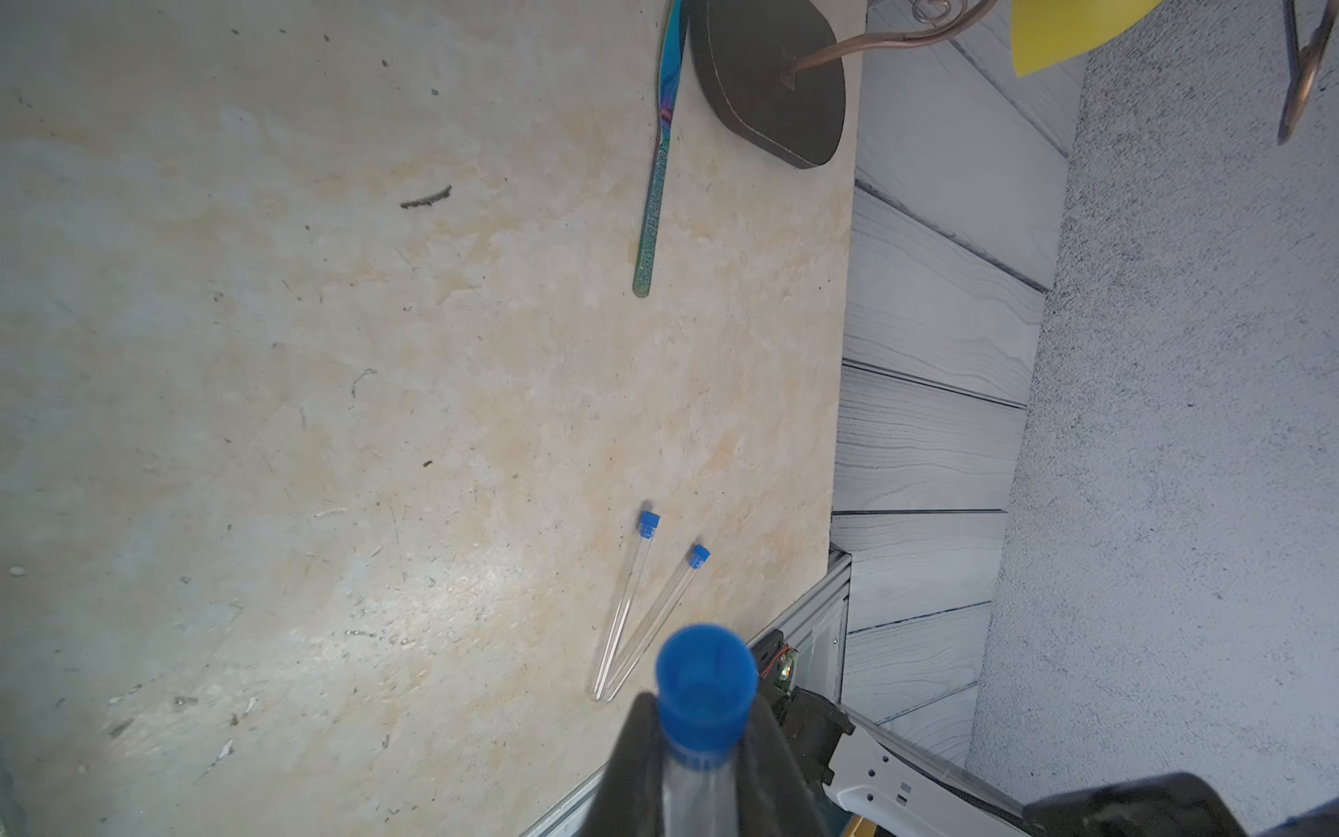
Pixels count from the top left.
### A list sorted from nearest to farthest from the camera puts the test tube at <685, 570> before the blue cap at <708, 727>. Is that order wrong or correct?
wrong

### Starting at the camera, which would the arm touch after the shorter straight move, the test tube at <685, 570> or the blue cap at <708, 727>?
the blue cap

